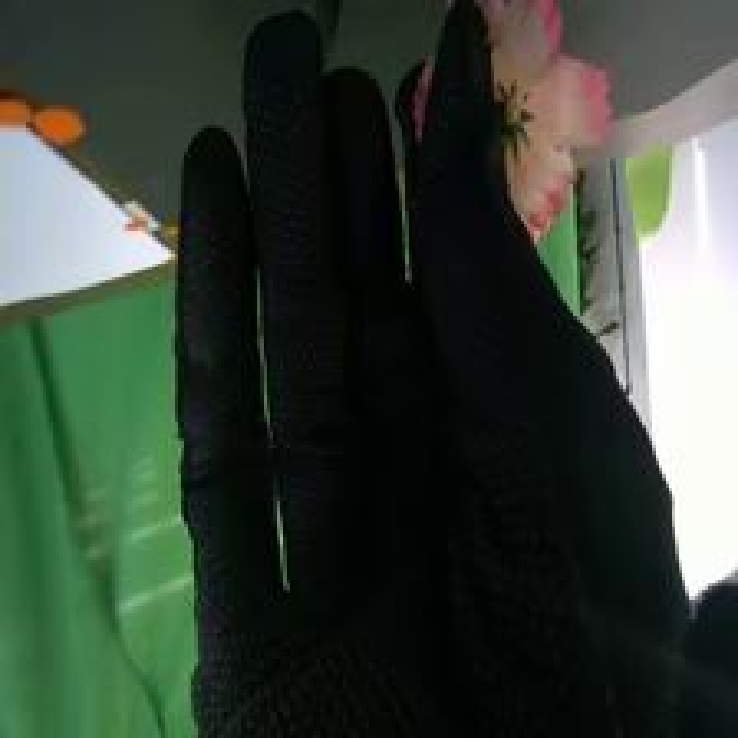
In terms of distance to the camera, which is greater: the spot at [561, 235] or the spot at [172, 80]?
spot at [561, 235]

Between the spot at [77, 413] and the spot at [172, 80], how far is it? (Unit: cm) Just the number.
119.9

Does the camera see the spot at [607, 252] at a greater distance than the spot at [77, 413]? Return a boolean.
True

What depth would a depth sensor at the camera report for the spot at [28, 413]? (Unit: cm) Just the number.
102.0

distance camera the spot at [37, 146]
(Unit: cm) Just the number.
13.7

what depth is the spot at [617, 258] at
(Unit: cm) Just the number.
266.8

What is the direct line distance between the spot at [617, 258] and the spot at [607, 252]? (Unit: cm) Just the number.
6.9

